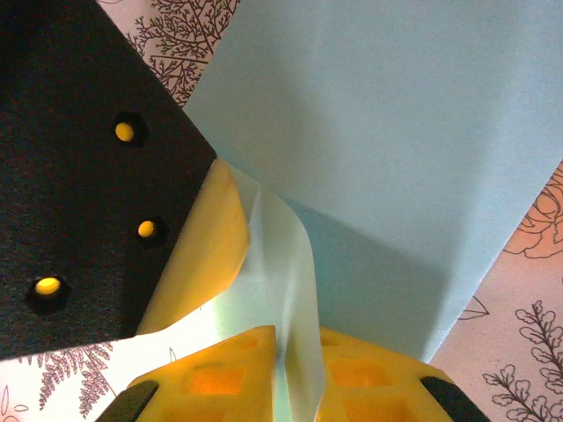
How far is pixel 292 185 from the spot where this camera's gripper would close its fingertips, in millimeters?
43

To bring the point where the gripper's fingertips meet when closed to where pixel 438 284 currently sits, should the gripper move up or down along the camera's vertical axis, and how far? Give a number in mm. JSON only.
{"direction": "up", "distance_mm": 17}

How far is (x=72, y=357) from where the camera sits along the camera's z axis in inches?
4.63

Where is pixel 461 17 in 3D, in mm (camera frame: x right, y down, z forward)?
(45, -50, 87)

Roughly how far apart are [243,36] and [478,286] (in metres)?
0.10

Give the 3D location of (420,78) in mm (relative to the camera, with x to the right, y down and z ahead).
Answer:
(36, -35, 89)

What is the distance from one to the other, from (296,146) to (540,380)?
0.08 metres

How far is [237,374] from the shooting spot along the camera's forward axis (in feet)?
0.23

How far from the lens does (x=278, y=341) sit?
9.5 centimetres

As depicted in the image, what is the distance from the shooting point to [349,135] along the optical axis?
0.308 ft

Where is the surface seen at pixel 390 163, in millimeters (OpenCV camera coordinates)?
(28, -12, 90)

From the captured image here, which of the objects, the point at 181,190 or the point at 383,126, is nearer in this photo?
the point at 181,190

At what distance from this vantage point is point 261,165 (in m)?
0.10

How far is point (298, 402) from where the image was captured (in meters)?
0.08

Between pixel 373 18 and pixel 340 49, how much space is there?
1.2 cm

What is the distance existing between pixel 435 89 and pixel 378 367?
0.07 meters

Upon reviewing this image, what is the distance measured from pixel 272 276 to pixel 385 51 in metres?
0.07

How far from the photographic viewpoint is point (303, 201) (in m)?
0.10

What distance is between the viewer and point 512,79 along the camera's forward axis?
83mm

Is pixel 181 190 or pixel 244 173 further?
pixel 244 173

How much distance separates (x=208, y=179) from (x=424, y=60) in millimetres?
66

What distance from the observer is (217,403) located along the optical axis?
0.191ft

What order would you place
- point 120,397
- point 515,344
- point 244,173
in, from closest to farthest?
point 120,397 < point 515,344 < point 244,173

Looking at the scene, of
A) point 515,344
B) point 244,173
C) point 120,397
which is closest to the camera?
point 120,397

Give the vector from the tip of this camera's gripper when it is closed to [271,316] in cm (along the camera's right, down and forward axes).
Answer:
(-0.5, -0.6, 0.3)

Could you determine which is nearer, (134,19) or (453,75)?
(453,75)

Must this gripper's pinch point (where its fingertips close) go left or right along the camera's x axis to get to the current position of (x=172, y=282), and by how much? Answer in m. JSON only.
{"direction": "left", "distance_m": 0.022}
